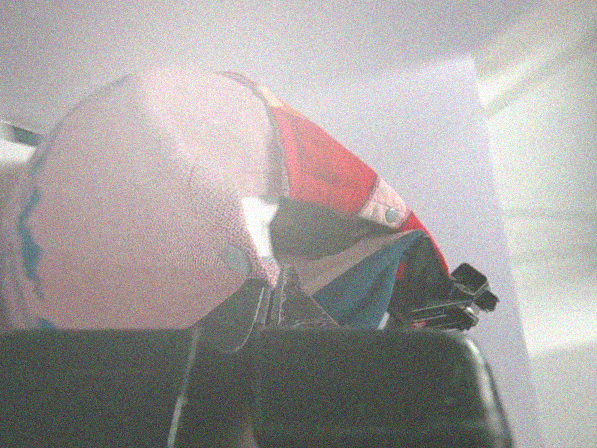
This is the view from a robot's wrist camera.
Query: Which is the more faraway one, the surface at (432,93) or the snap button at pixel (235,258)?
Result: the surface at (432,93)
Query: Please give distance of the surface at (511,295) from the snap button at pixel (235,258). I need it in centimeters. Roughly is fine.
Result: 89 cm
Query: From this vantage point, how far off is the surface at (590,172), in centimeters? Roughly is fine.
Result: 149 cm
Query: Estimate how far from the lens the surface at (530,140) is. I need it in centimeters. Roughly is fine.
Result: 148 cm
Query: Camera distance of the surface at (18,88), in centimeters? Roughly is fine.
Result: 56 cm
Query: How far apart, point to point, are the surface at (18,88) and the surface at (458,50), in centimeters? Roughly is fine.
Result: 82 cm
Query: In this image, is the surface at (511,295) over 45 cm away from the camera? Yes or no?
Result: yes
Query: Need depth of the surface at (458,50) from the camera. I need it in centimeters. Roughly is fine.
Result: 77 cm
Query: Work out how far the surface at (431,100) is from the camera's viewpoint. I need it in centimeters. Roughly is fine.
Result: 81 cm
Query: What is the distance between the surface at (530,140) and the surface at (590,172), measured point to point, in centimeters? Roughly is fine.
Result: 28 cm
